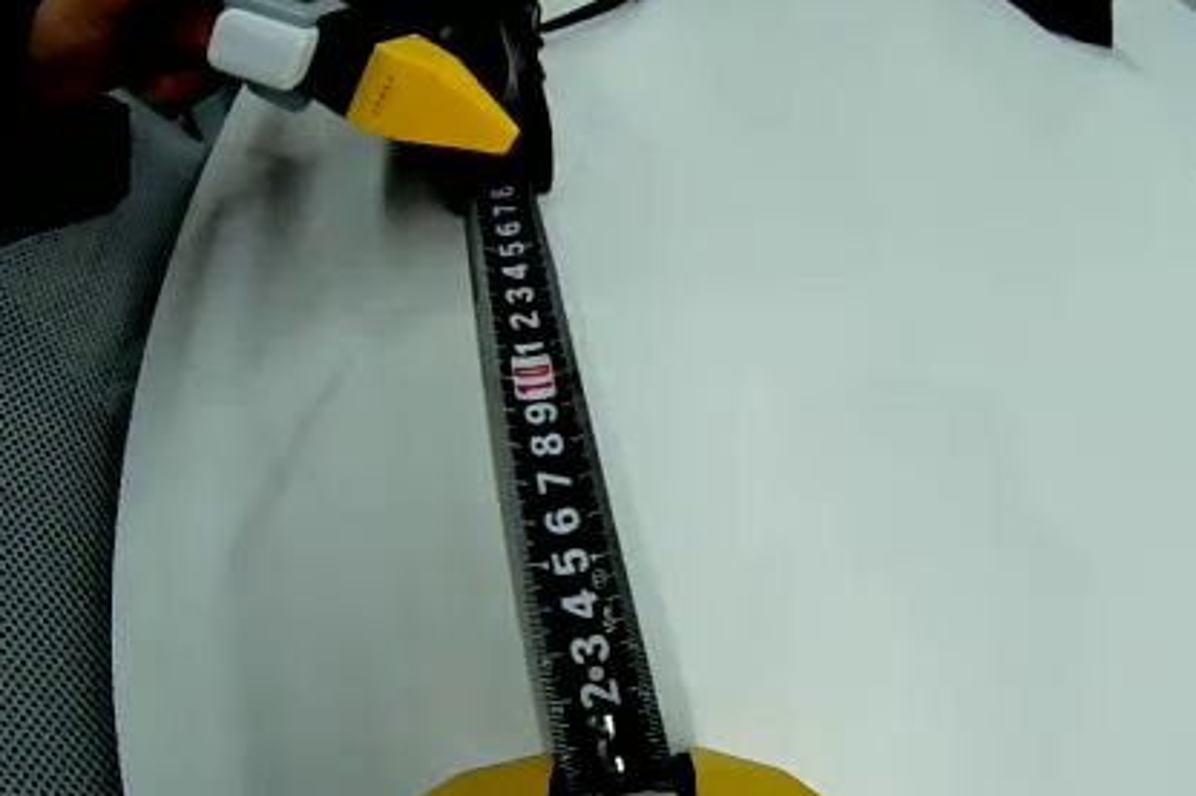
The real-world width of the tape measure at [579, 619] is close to 2.2 centimeters.
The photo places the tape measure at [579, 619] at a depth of 11.9 centimeters.
